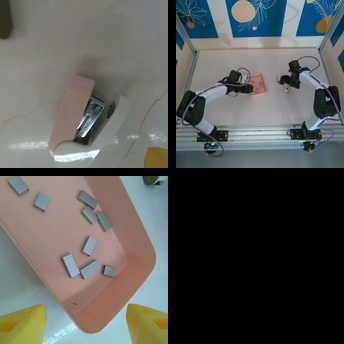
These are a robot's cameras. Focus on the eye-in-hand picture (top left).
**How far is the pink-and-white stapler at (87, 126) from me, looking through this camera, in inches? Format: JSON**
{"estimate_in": 5.0}

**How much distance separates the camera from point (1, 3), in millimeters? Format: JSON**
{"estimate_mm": 116}

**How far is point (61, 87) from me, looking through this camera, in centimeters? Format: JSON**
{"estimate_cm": 14.0}

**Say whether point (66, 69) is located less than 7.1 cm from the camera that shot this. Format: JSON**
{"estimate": false}

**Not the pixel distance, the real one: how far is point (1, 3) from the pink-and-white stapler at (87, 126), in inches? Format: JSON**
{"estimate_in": 3.9}

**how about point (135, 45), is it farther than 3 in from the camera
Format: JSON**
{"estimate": true}

